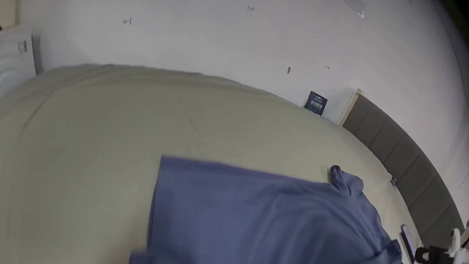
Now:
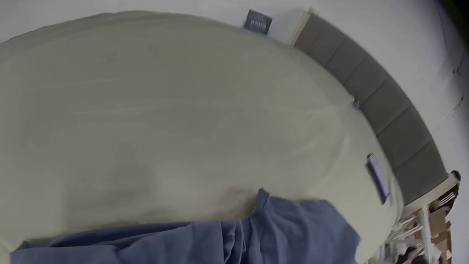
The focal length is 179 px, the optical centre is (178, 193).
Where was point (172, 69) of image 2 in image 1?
[276, 149]
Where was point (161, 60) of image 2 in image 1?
[263, 136]
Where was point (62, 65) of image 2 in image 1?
[173, 120]
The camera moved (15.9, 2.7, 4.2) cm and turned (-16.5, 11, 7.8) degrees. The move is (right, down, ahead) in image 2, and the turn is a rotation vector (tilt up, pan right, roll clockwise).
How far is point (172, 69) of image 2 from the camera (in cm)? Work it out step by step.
Same point in image 1: (276, 149)
Lens distortion: too large to triangulate
Depth by eye ≈ 34.4 cm
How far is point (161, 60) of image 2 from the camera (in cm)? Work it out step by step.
Same point in image 1: (263, 136)
Lens distortion: too large to triangulate
Depth by eye ≈ 35.7 cm
